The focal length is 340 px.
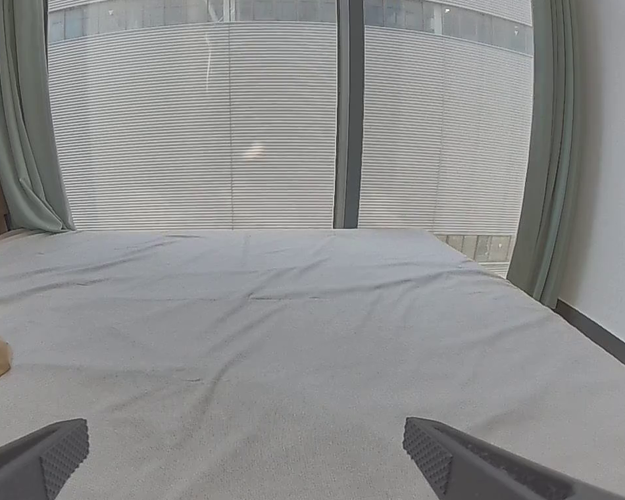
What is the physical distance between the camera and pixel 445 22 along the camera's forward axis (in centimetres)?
138.6

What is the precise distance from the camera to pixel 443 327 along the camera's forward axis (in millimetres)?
718

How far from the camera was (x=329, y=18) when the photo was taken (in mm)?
1386

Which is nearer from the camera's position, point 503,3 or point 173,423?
point 173,423

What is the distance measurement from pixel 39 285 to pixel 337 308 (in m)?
0.790

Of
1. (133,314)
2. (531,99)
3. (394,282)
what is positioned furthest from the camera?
(531,99)

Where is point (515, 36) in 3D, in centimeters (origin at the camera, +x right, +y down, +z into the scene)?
(104.8, -103.3, 143.8)

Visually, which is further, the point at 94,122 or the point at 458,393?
the point at 94,122

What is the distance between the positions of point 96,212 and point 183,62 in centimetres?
82.6

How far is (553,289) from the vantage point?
1.555m

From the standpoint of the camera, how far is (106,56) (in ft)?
4.074

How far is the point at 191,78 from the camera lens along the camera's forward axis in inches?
53.39

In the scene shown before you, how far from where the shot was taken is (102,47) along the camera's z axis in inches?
48.24

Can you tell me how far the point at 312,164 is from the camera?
156.3 cm

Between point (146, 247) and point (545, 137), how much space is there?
1794 mm

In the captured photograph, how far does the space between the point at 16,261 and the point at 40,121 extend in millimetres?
651

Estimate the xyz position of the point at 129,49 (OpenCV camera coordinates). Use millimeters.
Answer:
(-790, -925, 1257)

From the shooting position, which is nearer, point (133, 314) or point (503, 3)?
point (133, 314)

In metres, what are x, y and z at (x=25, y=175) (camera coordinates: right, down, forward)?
(-1.207, -0.330, 1.110)

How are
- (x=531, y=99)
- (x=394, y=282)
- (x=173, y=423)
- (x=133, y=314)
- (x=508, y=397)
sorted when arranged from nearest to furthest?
(x=173, y=423) < (x=508, y=397) < (x=133, y=314) < (x=394, y=282) < (x=531, y=99)

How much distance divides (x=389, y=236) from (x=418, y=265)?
333mm

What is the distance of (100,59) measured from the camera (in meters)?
1.239

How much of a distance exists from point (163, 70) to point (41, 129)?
0.601 metres
